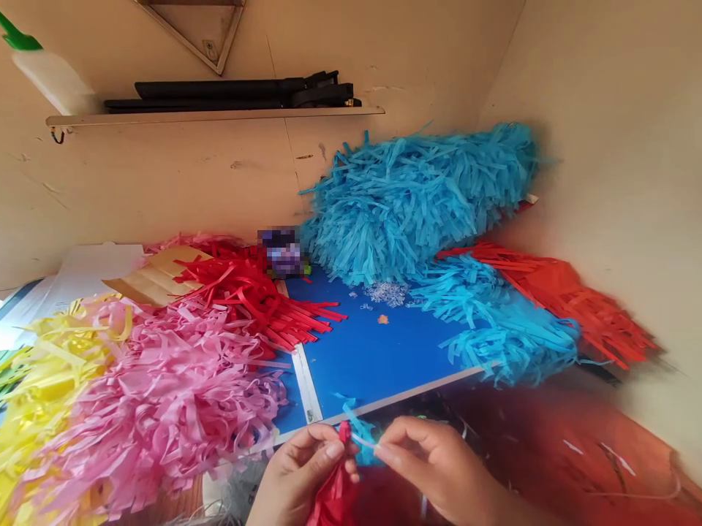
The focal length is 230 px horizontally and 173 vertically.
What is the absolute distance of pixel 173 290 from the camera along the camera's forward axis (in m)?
0.501

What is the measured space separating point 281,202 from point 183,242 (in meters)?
0.287

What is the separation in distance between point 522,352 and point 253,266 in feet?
1.841

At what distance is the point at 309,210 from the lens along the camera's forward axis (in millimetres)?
647

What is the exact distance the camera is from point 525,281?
0.518m

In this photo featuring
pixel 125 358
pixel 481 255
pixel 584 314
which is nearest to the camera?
pixel 125 358

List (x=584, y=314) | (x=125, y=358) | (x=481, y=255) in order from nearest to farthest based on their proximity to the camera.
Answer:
(x=125, y=358) → (x=584, y=314) → (x=481, y=255)

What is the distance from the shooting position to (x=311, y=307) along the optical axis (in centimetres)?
49.2

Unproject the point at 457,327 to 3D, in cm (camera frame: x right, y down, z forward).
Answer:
(20.4, 16.6, 44.7)

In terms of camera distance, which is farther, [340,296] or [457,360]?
[340,296]

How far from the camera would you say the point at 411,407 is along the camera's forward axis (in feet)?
1.214

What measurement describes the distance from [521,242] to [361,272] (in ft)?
1.391

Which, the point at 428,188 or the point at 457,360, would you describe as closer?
the point at 457,360

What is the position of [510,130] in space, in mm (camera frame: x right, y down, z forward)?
(326, -362, 476)

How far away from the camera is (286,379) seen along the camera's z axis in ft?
1.232

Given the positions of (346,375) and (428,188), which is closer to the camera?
(346,375)

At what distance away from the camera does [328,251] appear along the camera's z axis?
587 millimetres

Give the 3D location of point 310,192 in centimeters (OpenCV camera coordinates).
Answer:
(-11.0, -25.5, 62.1)

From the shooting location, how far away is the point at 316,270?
59.5 cm

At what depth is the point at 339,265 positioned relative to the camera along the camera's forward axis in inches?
22.34

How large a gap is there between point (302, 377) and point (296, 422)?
2.79 inches

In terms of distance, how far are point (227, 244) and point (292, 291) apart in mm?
270

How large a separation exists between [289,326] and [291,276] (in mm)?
172
